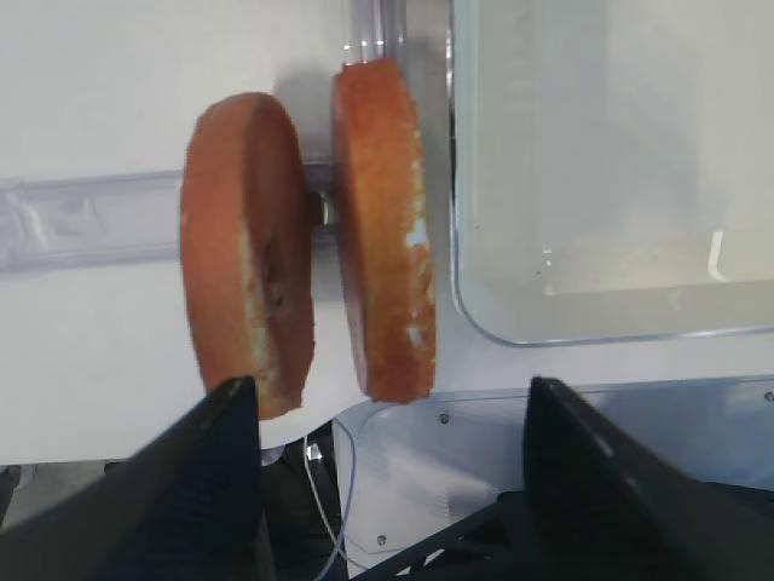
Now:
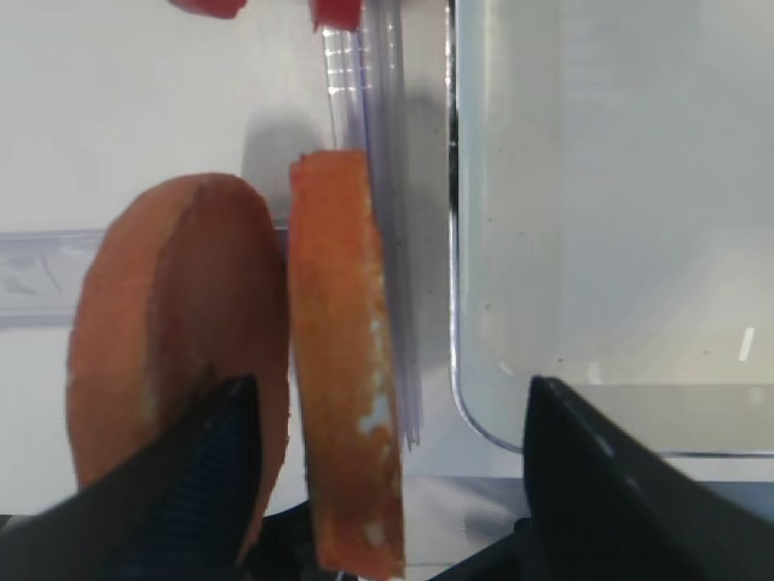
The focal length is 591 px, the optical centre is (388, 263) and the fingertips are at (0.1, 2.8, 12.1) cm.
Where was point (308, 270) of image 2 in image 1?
[364, 128]
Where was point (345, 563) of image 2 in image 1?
[389, 367]
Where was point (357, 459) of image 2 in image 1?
[404, 267]
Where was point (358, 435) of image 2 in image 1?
[405, 248]
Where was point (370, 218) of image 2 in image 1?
[406, 95]
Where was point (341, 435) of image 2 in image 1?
[393, 248]
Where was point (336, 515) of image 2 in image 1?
[385, 320]
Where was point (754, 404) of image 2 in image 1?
[671, 302]
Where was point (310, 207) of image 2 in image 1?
[359, 91]
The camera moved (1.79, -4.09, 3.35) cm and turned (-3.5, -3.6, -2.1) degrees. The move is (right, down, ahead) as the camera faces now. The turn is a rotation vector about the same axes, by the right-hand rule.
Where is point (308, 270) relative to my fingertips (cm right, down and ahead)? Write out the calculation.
Match in image 1: (364, 128)
Lens distortion: small
Without the rotation = (364, 128) rotated by (3.5, 3.6, 2.1) degrees = (407, 89)
Parallax in y = 89 − 270 = -181 px
Pixels from centre = 89 − 263 = -174 px
Depth = (focal length × move down − pixels from centre × move ahead) ÷ parallax = (591 × (-4.09) − (-174) × 3.35) ÷ (-181) = (-2417.19 − (-582.9)) ÷ (-181) = -1834.29 ÷ (-181) = 10.1 cm
Right of the camera = (x − centre x) × depth ÷ focal length = (308 − 388) × 10.1 ÷ 591 = -1.4 cm
Down from the camera = (y − centre y) × depth ÷ focal length = (270 − 263) × 10.1 ÷ 591 = 0.1 cm
From the fingertips = (right, down, depth) − fingertips = (-1.4, 0.1, 10.1) − (0.1, 2.8, 12.1) = (-1.5, -2.7, -2.0) cm
Between the fingers? no
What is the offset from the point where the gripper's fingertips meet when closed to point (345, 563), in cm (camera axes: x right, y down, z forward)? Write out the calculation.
Match in image 1: (389, 367)
Lens distortion: small
Without the rotation = (389, 367) rotated by (3.5, 3.6, 2.1) degrees = (423, 331)
Parallax in y = 331 − 563 = -232 px
Pixels from centre = 331 − 263 = 68 px
Depth = (focal length × move down − pixels from centre × move ahead) ÷ parallax = (591 × (-4.09) − 68 × 3.35) ÷ (-232) = (-2417.19 − 227.8) ÷ (-232) = -2644.99 ÷ (-232) = 11.4 cm
Right of the camera = (x − centre x) × depth ÷ focal length = (345 − 388) × 11.4 ÷ 591 = -0.8 cm
Down from the camera = (y − centre y) × depth ÷ focal length = (563 − 263) × 11.4 ÷ 591 = 5.8 cm
From the fingertips = (right, down, depth) − fingertips = (-0.8, 5.8, 11.4) − (0.1, 2.8, 12.1) = (-0.9, 3.0, -0.7) cm
Between the fingers? no
